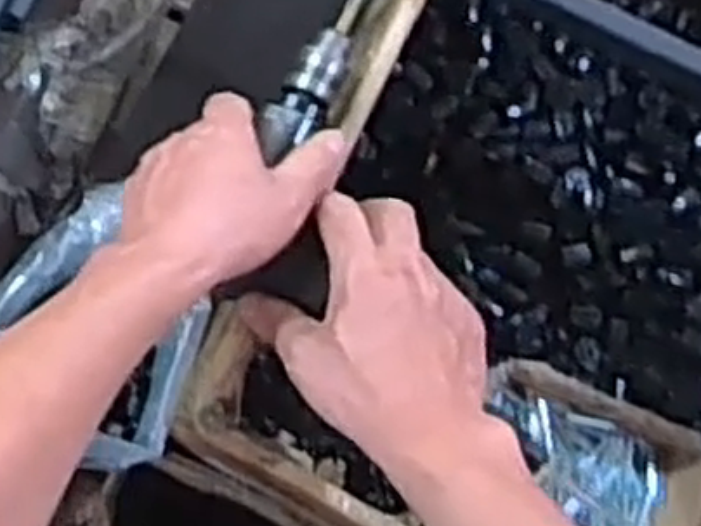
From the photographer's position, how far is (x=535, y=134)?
3.150 ft

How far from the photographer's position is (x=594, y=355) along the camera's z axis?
934 millimetres

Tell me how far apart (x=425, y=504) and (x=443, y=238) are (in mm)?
334

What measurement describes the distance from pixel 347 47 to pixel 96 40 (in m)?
0.149

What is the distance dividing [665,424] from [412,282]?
12.17 inches

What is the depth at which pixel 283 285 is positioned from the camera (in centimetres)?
71.2

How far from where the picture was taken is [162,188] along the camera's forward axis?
66.6 centimetres

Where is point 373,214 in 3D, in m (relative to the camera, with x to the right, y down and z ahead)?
(0.010, -0.027, 0.710)

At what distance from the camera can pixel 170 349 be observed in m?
0.769

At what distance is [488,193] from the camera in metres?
0.942

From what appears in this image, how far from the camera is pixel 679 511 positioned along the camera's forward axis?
902 millimetres

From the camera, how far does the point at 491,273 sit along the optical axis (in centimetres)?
94.4

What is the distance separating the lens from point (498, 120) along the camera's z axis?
0.950 meters

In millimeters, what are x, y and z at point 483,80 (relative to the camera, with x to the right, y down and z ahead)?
(92, -134, 958)

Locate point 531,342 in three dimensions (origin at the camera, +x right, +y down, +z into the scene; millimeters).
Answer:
(120, 55, 934)
